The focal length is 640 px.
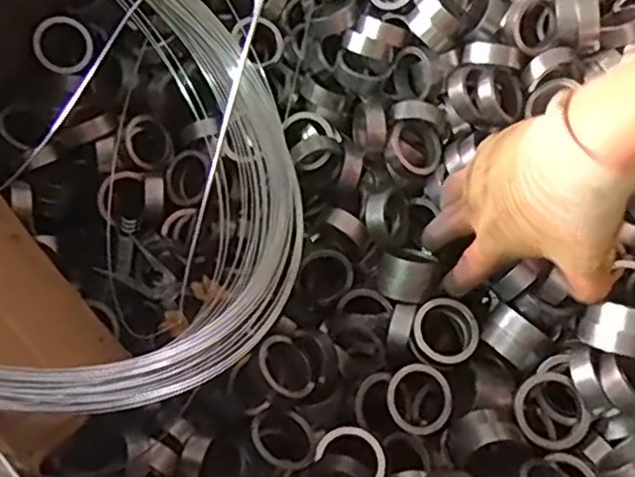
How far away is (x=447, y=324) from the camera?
0.471 m

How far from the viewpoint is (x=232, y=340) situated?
0.378 metres

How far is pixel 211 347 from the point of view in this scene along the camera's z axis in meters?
0.371

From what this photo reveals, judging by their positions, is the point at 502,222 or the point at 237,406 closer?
the point at 502,222

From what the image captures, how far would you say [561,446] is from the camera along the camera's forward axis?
394mm

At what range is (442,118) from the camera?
1.588 feet

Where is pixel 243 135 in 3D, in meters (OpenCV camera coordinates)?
(-0.057, -0.081, 0.502)

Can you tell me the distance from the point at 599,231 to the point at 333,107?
0.243 metres

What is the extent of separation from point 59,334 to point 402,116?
280 millimetres

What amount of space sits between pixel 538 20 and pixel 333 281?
262 mm

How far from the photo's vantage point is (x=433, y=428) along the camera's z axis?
43.1cm

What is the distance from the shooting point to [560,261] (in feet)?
1.182

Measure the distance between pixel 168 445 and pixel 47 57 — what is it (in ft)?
1.048

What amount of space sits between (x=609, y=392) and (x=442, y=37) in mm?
273

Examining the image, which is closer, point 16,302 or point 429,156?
point 16,302

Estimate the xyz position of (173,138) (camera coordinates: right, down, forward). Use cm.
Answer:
(-11.8, -8.4, 53.3)

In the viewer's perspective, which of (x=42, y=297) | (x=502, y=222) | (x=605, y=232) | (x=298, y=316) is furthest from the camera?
(x=298, y=316)

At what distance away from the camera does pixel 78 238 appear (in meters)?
0.571

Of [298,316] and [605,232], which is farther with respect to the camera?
[298,316]

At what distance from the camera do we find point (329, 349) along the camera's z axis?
444 millimetres

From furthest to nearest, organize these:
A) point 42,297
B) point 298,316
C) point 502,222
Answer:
1. point 298,316
2. point 42,297
3. point 502,222

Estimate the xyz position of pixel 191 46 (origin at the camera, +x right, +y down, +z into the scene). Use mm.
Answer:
(-100, -155, 510)

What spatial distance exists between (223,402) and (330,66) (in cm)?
26.4
